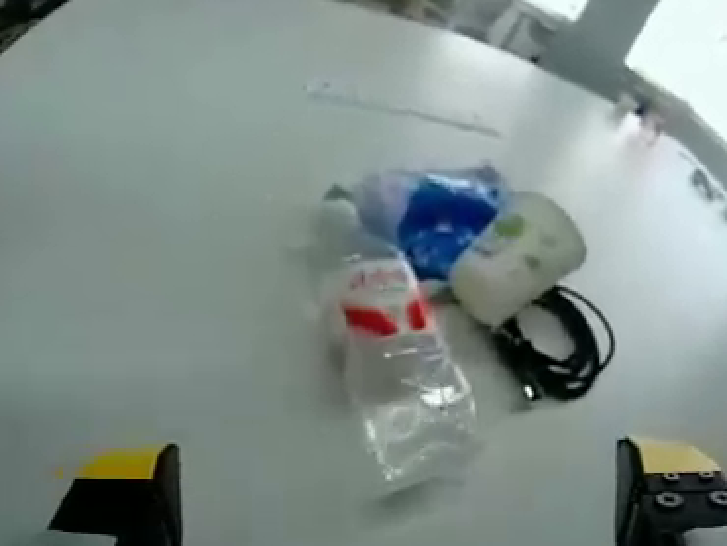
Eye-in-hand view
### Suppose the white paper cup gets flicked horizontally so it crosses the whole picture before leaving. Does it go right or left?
left

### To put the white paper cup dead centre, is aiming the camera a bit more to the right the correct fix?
yes

